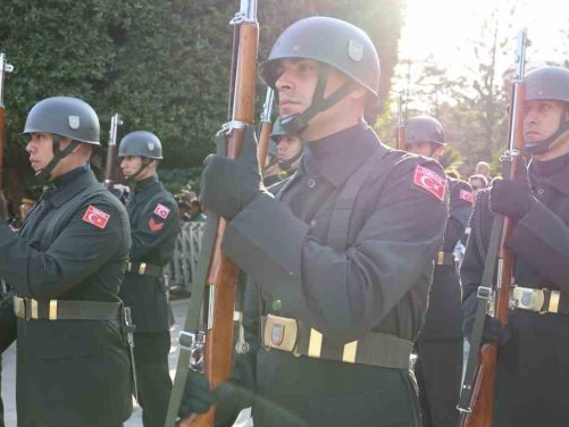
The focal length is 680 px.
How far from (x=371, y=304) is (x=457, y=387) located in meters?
3.67

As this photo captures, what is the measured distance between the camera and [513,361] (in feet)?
9.77

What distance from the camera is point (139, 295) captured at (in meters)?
5.78

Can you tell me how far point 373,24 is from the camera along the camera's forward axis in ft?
55.9

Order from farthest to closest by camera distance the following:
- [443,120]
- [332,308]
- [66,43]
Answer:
[443,120] → [66,43] → [332,308]

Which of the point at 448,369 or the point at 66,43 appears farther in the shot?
the point at 66,43

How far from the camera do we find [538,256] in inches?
107

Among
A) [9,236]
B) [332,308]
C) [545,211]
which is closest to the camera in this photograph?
[332,308]

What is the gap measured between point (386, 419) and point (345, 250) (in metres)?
0.52

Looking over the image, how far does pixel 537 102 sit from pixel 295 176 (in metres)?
1.50

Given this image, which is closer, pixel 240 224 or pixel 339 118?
pixel 240 224

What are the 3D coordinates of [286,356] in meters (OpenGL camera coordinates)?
(0.01, -0.44, -2.08)

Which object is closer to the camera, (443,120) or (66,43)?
(66,43)

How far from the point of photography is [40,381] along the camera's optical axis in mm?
3343

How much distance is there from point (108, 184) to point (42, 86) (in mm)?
5504

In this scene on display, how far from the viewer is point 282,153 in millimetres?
5457

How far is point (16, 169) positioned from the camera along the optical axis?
542 inches

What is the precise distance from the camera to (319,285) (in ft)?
5.79

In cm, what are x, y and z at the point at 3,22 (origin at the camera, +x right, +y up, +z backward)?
(-470, 320, -1173)

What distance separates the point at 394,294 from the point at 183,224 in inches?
536

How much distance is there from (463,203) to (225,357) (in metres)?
3.88

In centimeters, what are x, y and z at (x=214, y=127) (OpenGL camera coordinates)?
(-146, 177, -1431)

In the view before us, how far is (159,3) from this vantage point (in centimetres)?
1310
